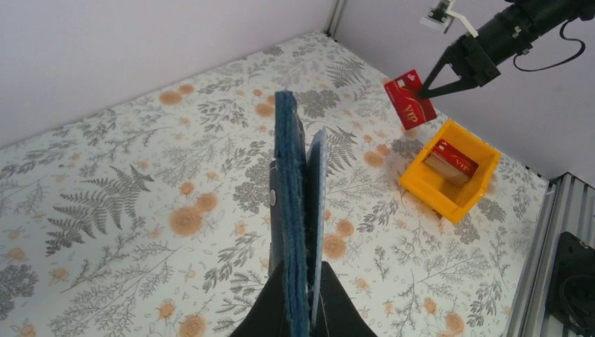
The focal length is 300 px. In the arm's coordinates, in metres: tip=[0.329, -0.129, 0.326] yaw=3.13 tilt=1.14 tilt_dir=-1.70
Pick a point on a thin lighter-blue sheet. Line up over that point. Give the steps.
Thin lighter-blue sheet: pixel (318, 183)
Going straight down, the gripper lands at: (304, 277)
Error right in the picture: about -0.005 m (measured parallel to the ground, though from here the point appears right of the landing spot)
Error up in the picture: about 0.008 m
Picture right, in the arm's axes = (cos(yaw), sin(yaw)) = (cos(3.13), sin(3.13)) = (-1.000, 0.012)
Picture up, in the arm's axes = (-sin(yaw), cos(yaw)) = (-0.012, -1.000)
Move = error right * picture right + error up * picture up = -0.005 * (-1.000, 0.012) + 0.008 * (-0.012, -1.000) = (0.005, -0.008) m
New position = tip + move = (0.329, -0.129) + (0.005, -0.008) = (0.334, -0.137) m
Distance to move = sqrt(0.005^2 + (-0.008)^2) = 0.009 m
Lined up before the move (within 0.02 m)? 0.009 < 0.02, so yes
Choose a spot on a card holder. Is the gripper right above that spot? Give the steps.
Card holder: pixel (290, 175)
Going straight down, the gripper lands at: (304, 277)
Error right in the picture: about -0.012 m
Error up in the picture: about 0.008 m
Picture right, in the arm's axes = (cos(yaw), sin(yaw)) = (cos(3.13), sin(3.13)) = (-1.000, 0.012)
Picture up, in the arm's axes = (-sin(yaw), cos(yaw)) = (-0.012, -1.000)
Move = error right * picture right + error up * picture up = -0.012 * (-1.000, 0.012) + 0.008 * (-0.012, -1.000) = (0.012, -0.008) m
New position = tip + move = (0.329, -0.129) + (0.012, -0.008) = (0.341, -0.137) m
Distance to move = sqrt(0.012^2 + (-0.008)^2) = 0.014 m
Lined up (within 0.02 m)? 0.014 < 0.02, so yes
